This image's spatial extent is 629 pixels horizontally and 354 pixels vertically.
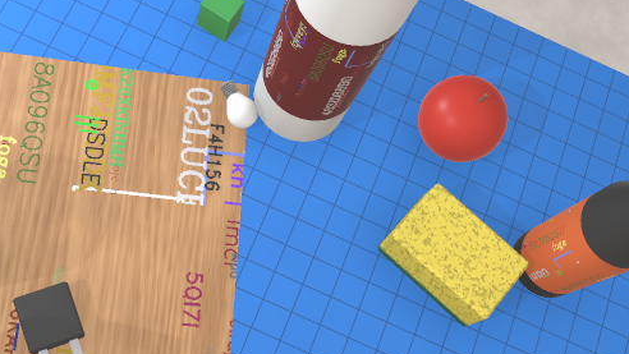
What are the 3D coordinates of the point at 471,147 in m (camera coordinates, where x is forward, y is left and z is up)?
(0.602, -0.118, 0.022)

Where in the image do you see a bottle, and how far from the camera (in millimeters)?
[609,233], 518 millimeters

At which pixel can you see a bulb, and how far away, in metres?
(239, 106), 0.592 metres

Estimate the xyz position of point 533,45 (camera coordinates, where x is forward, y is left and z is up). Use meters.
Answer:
(0.709, -0.192, 0.115)

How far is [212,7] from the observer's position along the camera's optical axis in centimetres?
60.9

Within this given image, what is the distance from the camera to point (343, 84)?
0.535m

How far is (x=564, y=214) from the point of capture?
572 mm

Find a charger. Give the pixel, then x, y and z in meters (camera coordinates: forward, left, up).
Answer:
(50, 322), at (0.510, 0.183, -0.101)

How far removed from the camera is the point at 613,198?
52.2cm

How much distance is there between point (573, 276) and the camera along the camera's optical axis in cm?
57.1

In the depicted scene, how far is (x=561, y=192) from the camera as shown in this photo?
26.07 inches

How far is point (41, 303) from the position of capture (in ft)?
1.684

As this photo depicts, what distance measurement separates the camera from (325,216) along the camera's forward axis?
1.980 ft
